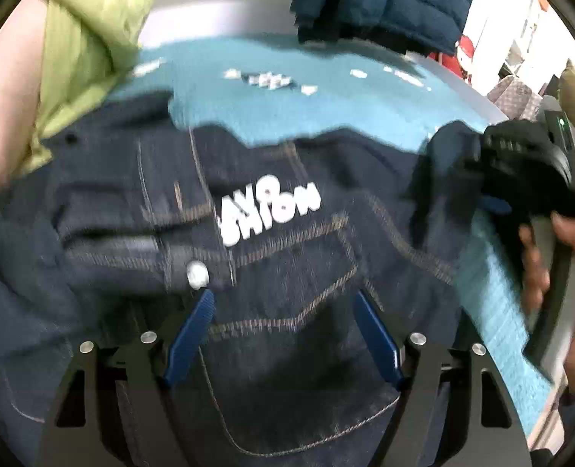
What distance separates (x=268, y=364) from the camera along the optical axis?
4.60 inches

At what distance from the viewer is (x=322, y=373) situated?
11.7 centimetres

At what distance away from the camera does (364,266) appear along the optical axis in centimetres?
15.8

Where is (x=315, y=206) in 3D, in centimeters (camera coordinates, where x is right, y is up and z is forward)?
(2.1, 2.0, 17.6)

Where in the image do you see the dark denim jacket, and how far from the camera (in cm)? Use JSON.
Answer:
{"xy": [283, 252], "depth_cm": 15.6}

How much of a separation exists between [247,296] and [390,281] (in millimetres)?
98

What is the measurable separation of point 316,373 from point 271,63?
496 mm

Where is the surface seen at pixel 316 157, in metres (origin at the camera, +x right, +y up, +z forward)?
(0.028, 0.072, 0.213)

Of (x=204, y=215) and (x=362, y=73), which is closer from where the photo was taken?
(x=204, y=215)

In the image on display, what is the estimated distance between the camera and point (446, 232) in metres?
0.17

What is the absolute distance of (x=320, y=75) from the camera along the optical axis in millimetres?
368

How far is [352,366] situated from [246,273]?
8.9 centimetres

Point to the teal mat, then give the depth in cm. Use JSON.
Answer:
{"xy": [378, 100], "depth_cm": 34.5}

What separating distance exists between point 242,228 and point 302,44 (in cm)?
67.1

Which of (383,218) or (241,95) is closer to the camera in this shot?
(383,218)

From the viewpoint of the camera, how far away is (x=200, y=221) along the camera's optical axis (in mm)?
153

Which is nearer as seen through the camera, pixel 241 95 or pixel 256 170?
pixel 256 170

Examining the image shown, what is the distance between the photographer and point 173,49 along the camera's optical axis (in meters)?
0.43

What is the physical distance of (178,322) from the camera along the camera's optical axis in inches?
3.13
